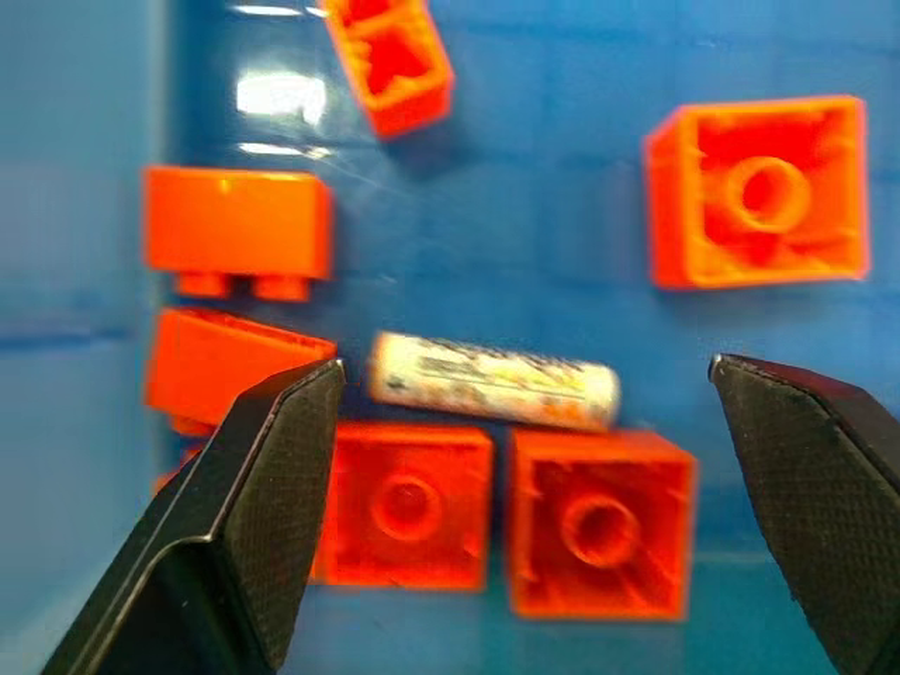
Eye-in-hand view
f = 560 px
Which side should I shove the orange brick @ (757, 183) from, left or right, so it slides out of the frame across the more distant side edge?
right

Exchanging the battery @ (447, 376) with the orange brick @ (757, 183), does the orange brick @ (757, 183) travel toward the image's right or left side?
left

